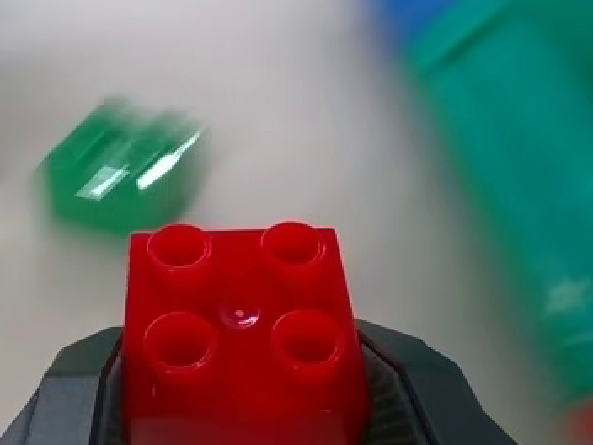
pixel (x=467, y=90) distance from lens ... 178 mm
measured distance pixel (x=560, y=356) to pixel (x=531, y=63) ... 79 mm
depth offset pixel (x=187, y=144) relative to pixel (x=575, y=199) ... 41 mm
distance from camera to pixel (x=560, y=356) ... 124 mm
pixel (x=531, y=63) observed depth ... 172 mm
pixel (x=167, y=287) camera depth ... 92 mm
spatial distance pixel (x=187, y=144) to pixel (x=575, y=199) ... 94 mm
